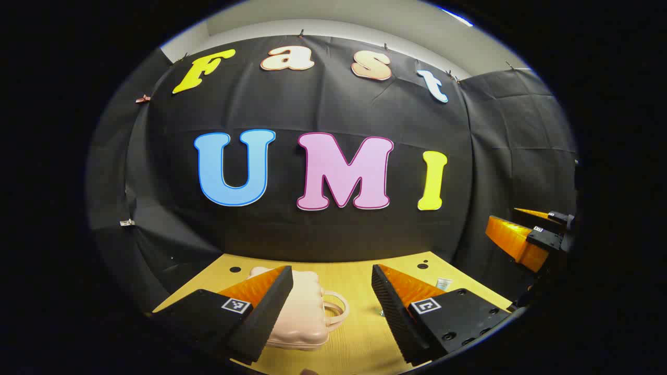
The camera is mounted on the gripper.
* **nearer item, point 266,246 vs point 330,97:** point 330,97
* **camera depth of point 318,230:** 658 millimeters
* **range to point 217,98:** 453 millimeters
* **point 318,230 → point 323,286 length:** 263 millimeters
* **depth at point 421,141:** 653 millimeters
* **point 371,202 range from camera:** 643 millimeters
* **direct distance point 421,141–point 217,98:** 911 millimeters
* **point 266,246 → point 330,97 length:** 753 millimeters
